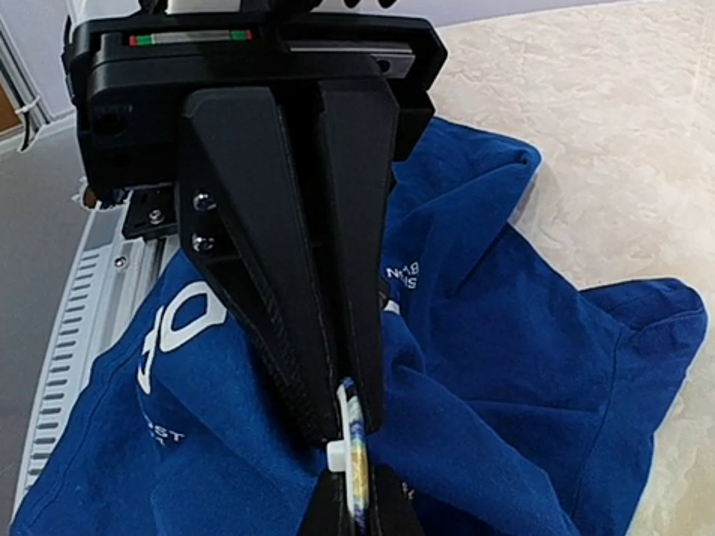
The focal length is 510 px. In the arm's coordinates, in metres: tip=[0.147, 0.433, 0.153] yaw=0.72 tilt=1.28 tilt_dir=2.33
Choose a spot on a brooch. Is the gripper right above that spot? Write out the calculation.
Brooch: pixel (352, 469)
Going straight down, the gripper lands: below the picture
Offset right in the picture ≈ 0.001 m
Offset up in the picture ≈ -0.001 m
Picture right, in the arm's axes = (cos(yaw), sin(yaw)) = (cos(0.72), sin(0.72)) = (0.752, 0.659)
Picture up, in the arm's axes = (-sin(yaw), cos(yaw)) = (-0.659, 0.752)
Move = offset right × picture right + offset up × picture up = 0.001 × (0.752, 0.659) + (-0.001) × (-0.659, 0.752) = (0.001, 0.000) m
Target = tip + move = (0.147, 0.433) + (0.001, 0.000) = (0.148, 0.433) m
Length of the move = √(0.001² + 0.000²) = 0.001 m
Lined up (within 0.02 m)? 0.001 < 0.02, so yes
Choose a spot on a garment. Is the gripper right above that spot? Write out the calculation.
Garment: pixel (523, 371)
Going straight down, the gripper lands: below the picture
Offset right in the picture ≈ 0.072 m
Offset up in the picture ≈ 0.094 m
Picture right, in the arm's axes = (cos(yaw), sin(yaw)) = (cos(0.72), sin(0.72)) = (0.752, 0.659)
Picture up, in the arm's axes = (-sin(yaw), cos(yaw)) = (-0.659, 0.752)
Move = offset right × picture right + offset up × picture up = 0.072 × (0.752, 0.659) + 0.094 × (-0.659, 0.752) = (-0.008, 0.118) m
Target = tip + move = (0.147, 0.433) + (-0.008, 0.118) = (0.139, 0.551) m
Length of the move = √((-0.008)² + 0.118²) = 0.118 m
Lined up (within 0.02 m)? 0.118 ≥ 0.02, so no
